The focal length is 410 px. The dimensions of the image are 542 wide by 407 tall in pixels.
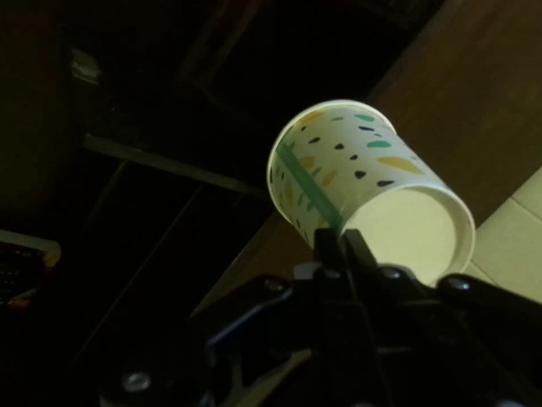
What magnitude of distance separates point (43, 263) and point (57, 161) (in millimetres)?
130

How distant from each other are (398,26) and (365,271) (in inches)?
9.25

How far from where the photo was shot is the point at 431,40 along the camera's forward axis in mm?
269

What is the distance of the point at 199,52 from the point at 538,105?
1.106 ft

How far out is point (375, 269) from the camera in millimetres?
128

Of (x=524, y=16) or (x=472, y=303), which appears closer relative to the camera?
(x=472, y=303)

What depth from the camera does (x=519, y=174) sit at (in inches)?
17.11

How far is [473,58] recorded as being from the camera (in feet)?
0.97

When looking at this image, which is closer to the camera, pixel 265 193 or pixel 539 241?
pixel 265 193

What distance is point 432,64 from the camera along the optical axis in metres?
0.28

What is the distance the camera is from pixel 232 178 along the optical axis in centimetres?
29.7

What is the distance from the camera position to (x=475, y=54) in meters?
0.29

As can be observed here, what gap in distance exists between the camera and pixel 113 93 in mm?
310

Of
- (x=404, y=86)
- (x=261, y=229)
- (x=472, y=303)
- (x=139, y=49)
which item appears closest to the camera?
(x=472, y=303)

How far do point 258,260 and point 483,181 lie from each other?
242mm

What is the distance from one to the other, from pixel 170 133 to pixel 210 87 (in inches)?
7.68

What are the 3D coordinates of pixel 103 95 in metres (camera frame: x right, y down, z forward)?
(-0.119, -0.076, 0.293)

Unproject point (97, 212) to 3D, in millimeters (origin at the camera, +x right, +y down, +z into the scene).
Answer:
(-219, 12, 521)

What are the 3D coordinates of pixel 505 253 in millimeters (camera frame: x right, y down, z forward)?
(264, 57, 471)

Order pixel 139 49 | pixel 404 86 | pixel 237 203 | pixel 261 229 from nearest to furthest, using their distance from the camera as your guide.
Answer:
1. pixel 404 86
2. pixel 261 229
3. pixel 237 203
4. pixel 139 49

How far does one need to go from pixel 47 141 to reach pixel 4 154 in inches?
1.78

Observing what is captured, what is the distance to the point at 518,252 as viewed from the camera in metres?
0.46

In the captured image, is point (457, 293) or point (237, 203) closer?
point (457, 293)
